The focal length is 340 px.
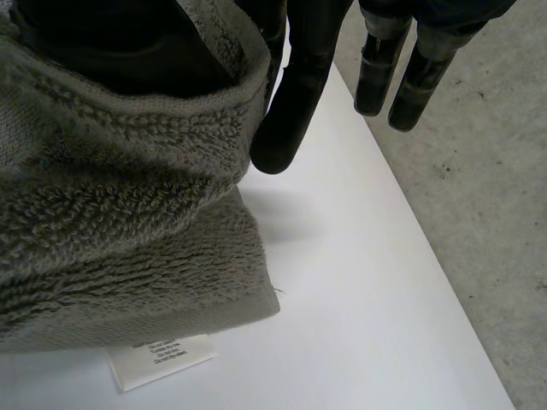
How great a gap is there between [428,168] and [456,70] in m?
0.156

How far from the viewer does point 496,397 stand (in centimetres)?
44.5

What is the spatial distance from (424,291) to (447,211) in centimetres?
14.9

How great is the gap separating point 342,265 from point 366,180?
0.159 meters

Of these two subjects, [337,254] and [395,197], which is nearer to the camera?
[337,254]

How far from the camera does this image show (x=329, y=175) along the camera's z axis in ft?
1.384

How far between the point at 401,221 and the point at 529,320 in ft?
0.707

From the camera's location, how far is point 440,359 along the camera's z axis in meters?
0.399

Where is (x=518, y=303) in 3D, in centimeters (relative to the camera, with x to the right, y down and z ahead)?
(34.8, 14.2, 46.7)

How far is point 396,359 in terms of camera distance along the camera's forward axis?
1.151ft

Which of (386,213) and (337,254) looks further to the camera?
(386,213)

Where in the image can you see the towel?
(112, 222)

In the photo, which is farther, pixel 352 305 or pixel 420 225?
pixel 420 225

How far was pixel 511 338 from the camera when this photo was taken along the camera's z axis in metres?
0.472

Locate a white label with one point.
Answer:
(163, 354)

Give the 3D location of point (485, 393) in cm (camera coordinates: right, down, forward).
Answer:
(27.9, 24.8, 43.2)

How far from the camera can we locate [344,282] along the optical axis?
1.167 ft

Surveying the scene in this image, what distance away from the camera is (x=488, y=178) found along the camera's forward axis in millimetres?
491

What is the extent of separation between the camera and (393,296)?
397 mm
